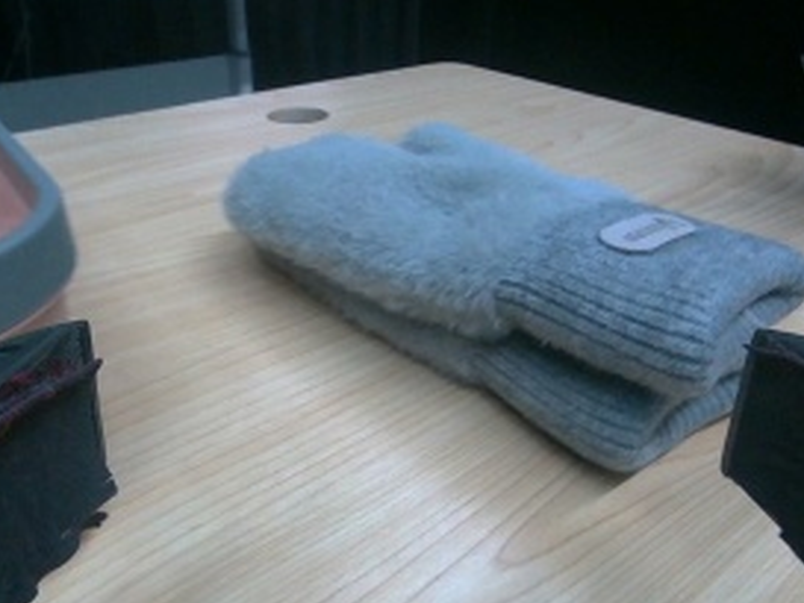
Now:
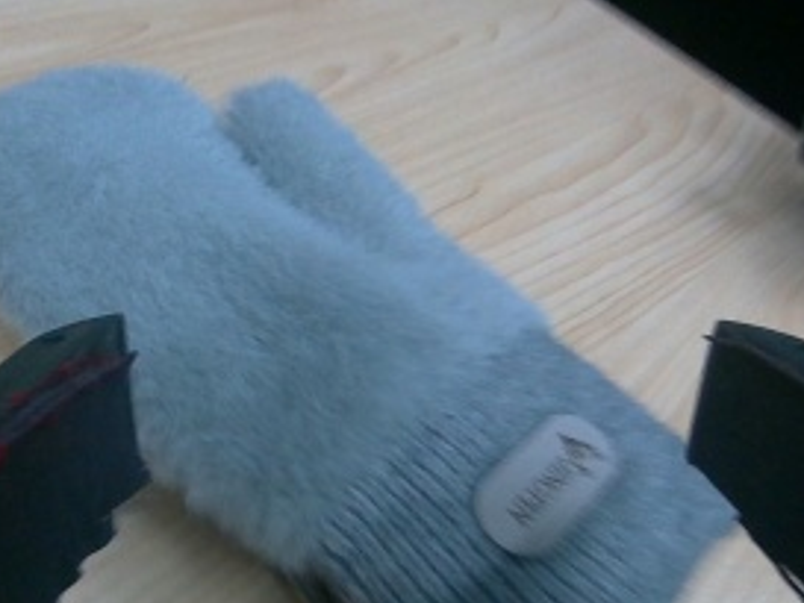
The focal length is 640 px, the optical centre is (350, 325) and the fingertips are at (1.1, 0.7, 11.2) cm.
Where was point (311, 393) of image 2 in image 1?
[486, 217]
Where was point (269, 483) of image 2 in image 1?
[466, 261]
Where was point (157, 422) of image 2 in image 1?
[390, 256]
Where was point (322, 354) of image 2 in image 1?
[487, 203]
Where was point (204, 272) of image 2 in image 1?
[409, 185]
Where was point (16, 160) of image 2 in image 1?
[286, 166]
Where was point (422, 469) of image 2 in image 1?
[563, 232]
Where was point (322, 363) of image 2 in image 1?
[488, 207]
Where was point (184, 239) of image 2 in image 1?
[394, 172]
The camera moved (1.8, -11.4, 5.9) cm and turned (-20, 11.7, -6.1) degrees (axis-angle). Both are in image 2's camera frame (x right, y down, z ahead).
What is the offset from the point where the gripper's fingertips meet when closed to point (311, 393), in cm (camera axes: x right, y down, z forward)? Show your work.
Match in image 1: (486, 217)
Lens distortion: small
Corrected for the turn = (486, 217) rotated by (20, -11.7, 6.1) degrees = (385, -22)
Shift in y = -22 - 393 = -415 px
Pixels from centre = -22 - 325 = -347 px
Depth = (focal length * move down - pixels from centre * move ahead) / shift = (640 * (-11.4) - (-347) * 5.9) / (-415) = (-7296 - (-2047.3)) / (-415) = -5248.7 / (-415) = 12.6 cm
Right of the camera = (x - centre x) * depth / focal length = (311 - 350) * 12.6 / 640 = -0.8 cm
Down from the camera = (y - centre y) * depth / focal length = (393 - 325) * 12.6 / 640 = 1.3 cm
From the fingertips = (right, down, depth) - fingertips = (-0.8, 1.3, 12.6) - (1.1, 0.7, 11.2) = (-1.9, 0.6, 1.4) cm
Would closing now pinch that exact spot? maybe
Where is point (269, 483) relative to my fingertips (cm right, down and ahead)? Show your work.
Match in image 1: (466, 261)
Lens distortion: small
Corrected for the turn = (466, 261) rotated by (20, -11.7, 6.1) degrees = (357, 27)
Shift in y = 27 - 483 = -456 px
Pixels from centre = 27 - 325 = -298 px
Depth = (focal length * move down - pixels from centre * move ahead) / shift = (640 * (-11.4) - (-298) * 5.9) / (-456) = (-7296 - (-1758.2)) / (-456) = -5537.8 / (-456) = 12.1 cm
Right of the camera = (x - centre x) * depth / focal length = (269 - 350) * 12.1 / 640 = -1.5 cm
Down from the camera = (y - centre y) * depth / focal length = (483 - 325) * 12.1 / 640 = 3.0 cm
From the fingertips = (right, down, depth) - fingertips = (-1.5, 3.0, 12.1) - (1.1, 0.7, 11.2) = (-2.6, 2.3, 0.9) cm
Would closing now pinch that exact spot? no
